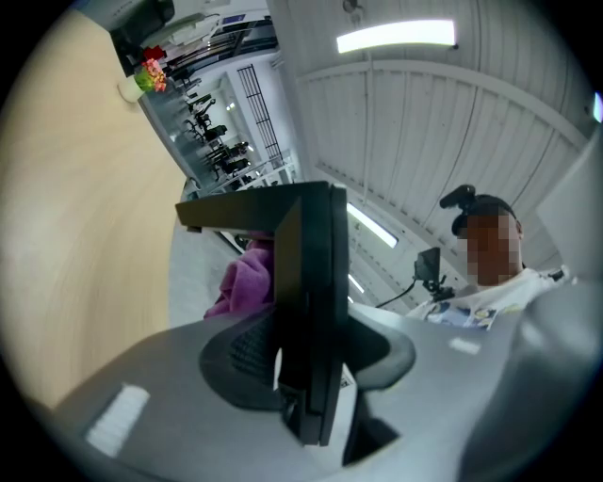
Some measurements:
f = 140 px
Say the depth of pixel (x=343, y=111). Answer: 5.7 ft
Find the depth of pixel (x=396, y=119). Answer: 3.9 ft
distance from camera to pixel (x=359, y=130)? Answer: 5.7 ft
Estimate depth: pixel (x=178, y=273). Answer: 3.6 ft
